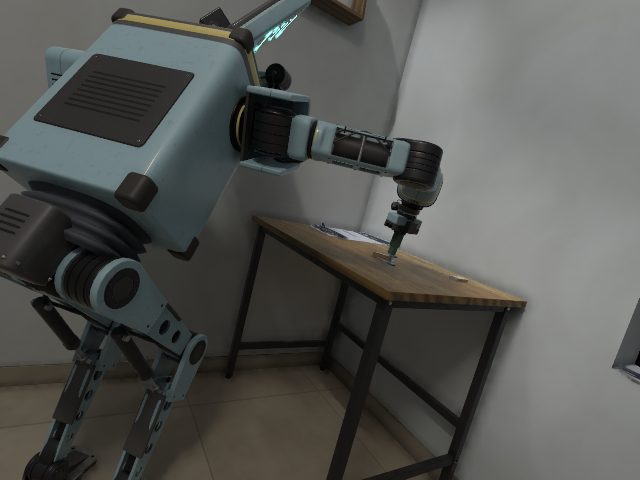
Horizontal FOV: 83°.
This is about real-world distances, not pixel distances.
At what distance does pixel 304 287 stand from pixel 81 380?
102.5 cm

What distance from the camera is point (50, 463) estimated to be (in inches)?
35.69

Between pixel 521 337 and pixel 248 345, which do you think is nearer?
pixel 521 337

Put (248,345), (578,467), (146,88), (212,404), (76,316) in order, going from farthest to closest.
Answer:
(248,345) → (212,404) → (76,316) → (578,467) → (146,88)

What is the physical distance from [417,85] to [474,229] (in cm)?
77.4

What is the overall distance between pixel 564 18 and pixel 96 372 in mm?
1784

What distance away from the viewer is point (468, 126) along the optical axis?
4.644 ft

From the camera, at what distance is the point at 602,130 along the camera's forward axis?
103.5 cm

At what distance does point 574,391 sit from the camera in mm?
1009

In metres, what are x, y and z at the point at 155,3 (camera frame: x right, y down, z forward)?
(-0.549, -0.790, 1.200)

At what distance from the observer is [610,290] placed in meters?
0.971

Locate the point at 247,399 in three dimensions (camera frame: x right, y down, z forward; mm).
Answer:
(-306, 674, 1518)

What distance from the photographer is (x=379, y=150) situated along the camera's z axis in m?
0.791

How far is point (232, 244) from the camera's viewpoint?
61.05 inches

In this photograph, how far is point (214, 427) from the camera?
1.312 metres

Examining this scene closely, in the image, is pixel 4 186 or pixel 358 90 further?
pixel 358 90

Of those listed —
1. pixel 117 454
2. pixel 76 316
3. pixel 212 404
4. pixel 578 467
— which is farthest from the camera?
pixel 212 404

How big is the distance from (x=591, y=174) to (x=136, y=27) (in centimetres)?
124.9

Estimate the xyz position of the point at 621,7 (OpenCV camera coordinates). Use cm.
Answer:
(86.9, -67.0, 103.6)

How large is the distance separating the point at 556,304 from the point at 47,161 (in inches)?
51.36

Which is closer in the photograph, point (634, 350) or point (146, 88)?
point (146, 88)

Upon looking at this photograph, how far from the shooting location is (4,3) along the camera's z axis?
102.3cm

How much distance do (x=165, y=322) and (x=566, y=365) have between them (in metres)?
1.099
